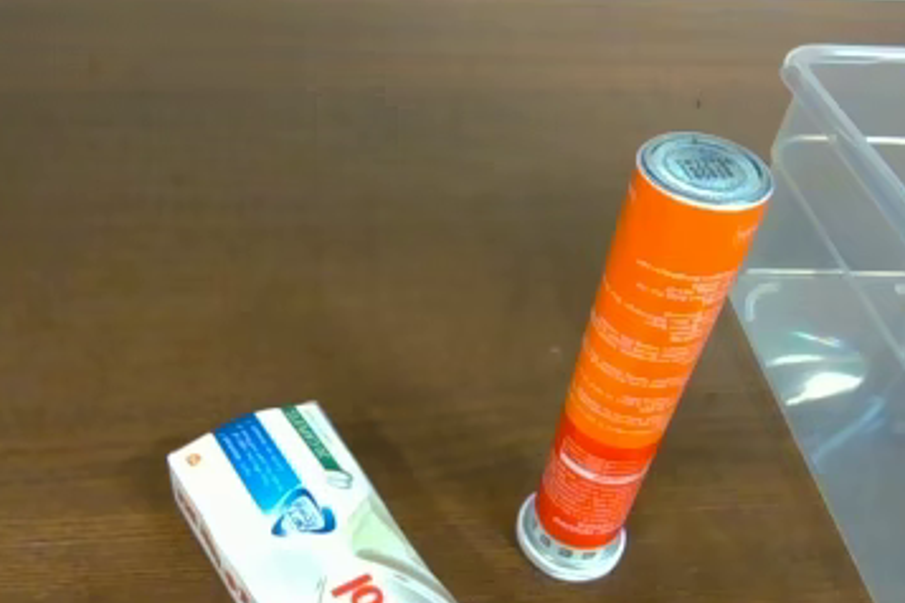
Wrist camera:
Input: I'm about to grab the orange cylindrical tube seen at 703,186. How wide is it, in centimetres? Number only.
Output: 2.5
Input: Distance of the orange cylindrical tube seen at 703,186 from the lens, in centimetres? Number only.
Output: 16.0
